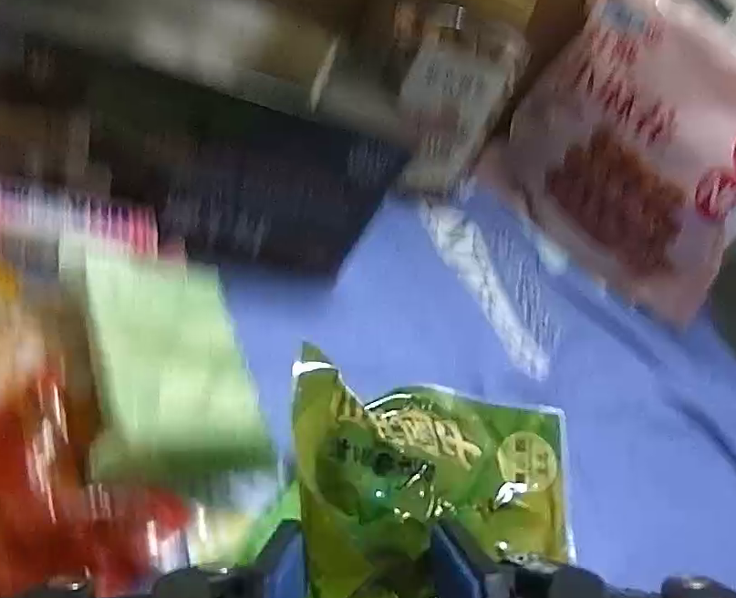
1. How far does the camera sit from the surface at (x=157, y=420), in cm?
18.6 cm
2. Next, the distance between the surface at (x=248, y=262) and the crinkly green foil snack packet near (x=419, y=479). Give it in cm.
18.1 cm
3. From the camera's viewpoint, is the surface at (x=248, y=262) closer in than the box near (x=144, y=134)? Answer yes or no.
No
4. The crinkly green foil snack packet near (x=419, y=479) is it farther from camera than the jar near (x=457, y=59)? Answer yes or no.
No
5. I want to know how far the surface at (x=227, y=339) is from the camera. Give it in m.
0.220 m
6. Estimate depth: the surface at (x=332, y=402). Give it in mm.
154 mm
